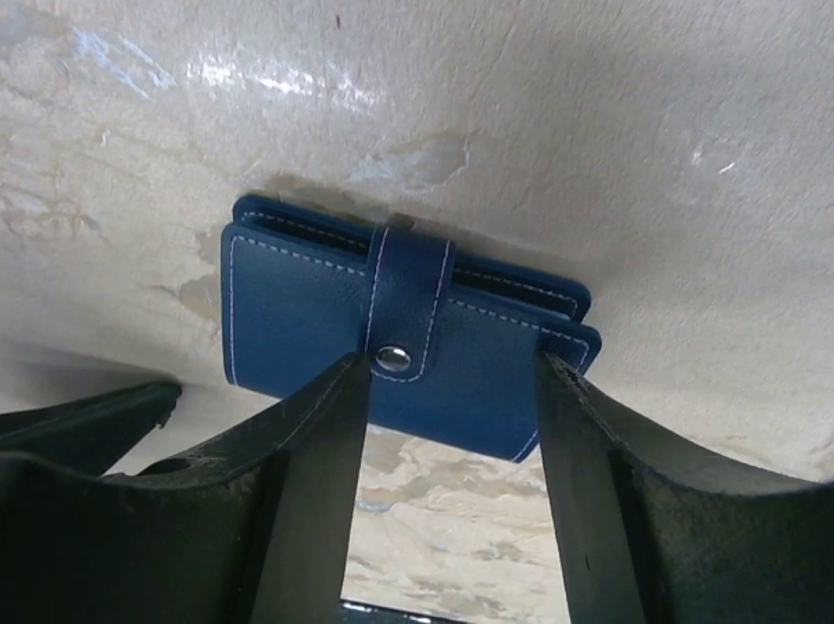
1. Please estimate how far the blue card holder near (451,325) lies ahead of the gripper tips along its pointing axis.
Along where the gripper points, the separation between its tips and the blue card holder near (451,325) is 6 millimetres.
